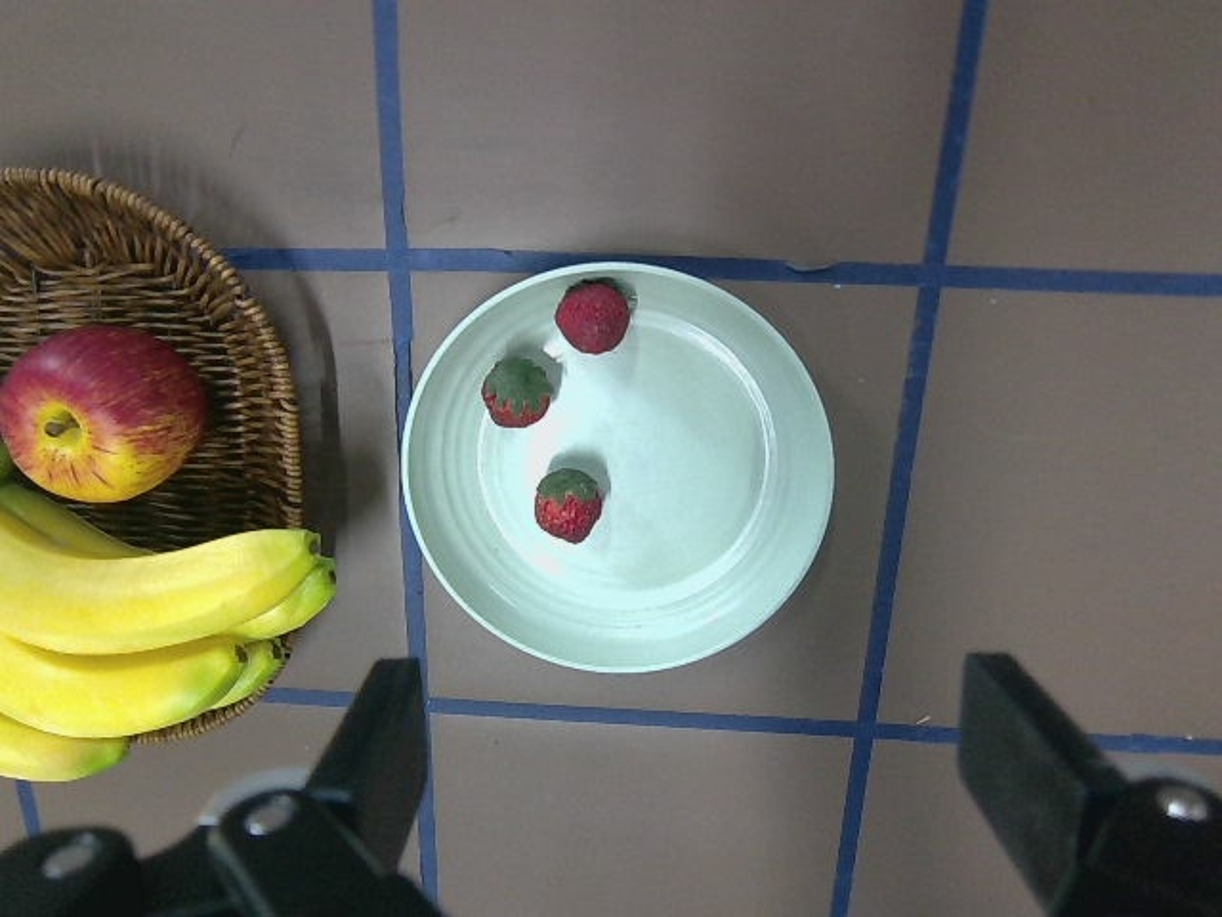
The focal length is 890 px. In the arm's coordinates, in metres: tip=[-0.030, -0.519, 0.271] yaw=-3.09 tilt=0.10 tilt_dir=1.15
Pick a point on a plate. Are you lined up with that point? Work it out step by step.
Plate: pixel (728, 480)
Spot straight below the gripper: (690, 373)
Offset right in the image: about 0.018 m
Offset up in the image: about -0.051 m
Image right, in the arm's axes = (cos(yaw), sin(yaw)) = (cos(-3.09), sin(-3.09)) = (-0.999, -0.052)
Image up, in the arm's axes = (-sin(yaw), cos(yaw)) = (0.052, -0.999)
Move = offset right * image right + offset up * image up = 0.018 * (-0.999, -0.052) + (-0.051) * (0.052, -0.999) = (-0.021, 0.050) m
Target = tip + move = (-0.030, -0.519) + (-0.021, 0.050) = (-0.051, -0.469) m
Length of the move = sqrt((-0.021)^2 + 0.050^2) = 0.054 m
Lined up (within 0.02 m)? 0.054 >= 0.02, so no
